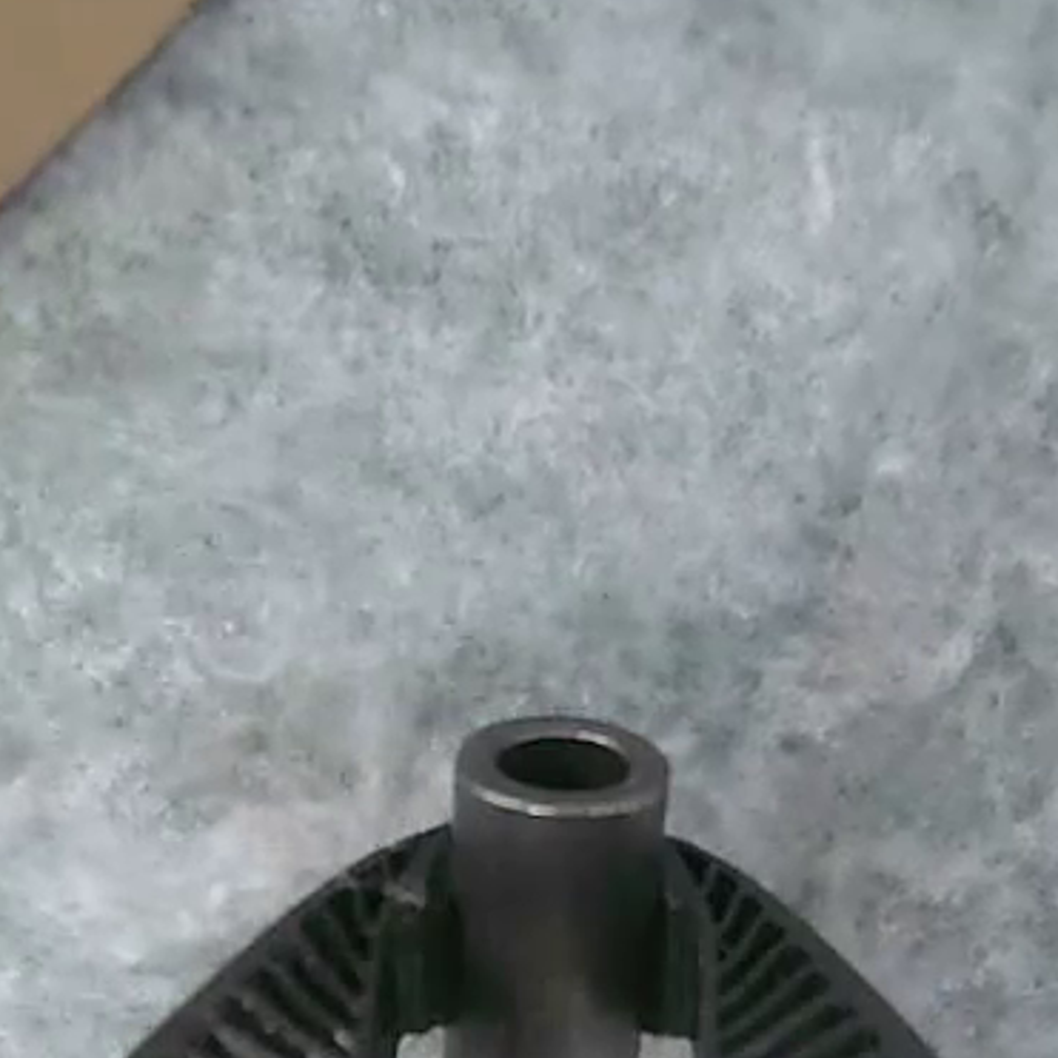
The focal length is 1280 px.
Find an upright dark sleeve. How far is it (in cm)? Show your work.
Location: (554, 839)
Endpoints: (463, 929), (663, 936)
Size in pixels = √((663 - 463)² + (936 - 929)²) = 200 px
Real size ≈ 1.8 cm
Depth = focal length · real size / size in pixels = 1280 · 1.8 / 200 = 11.5 cm
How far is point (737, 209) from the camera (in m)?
0.148
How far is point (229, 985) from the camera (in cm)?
10.2
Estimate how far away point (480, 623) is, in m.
0.145
